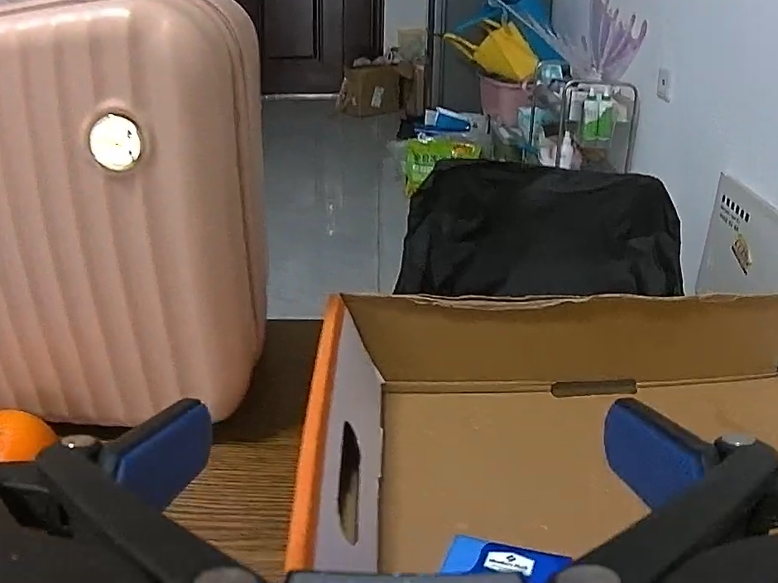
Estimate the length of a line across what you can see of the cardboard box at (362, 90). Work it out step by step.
Physical span: about 39.5 cm
Edge pixels: (341, 90), (401, 90)
Span in pixels = 401 - 341 = 60 px
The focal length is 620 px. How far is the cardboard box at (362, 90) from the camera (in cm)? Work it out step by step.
Depth = focal length * physical span / span in pixels = 620 * 39.5 / 60 = 408.2 cm
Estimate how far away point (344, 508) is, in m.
0.245
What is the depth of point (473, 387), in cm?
37.5
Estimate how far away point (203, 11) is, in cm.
25.4
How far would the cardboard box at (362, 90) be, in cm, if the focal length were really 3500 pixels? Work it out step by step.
Depth = focal length * physical span / span in pixels = 3500 * 39.5 / 60 = 2304.2 cm
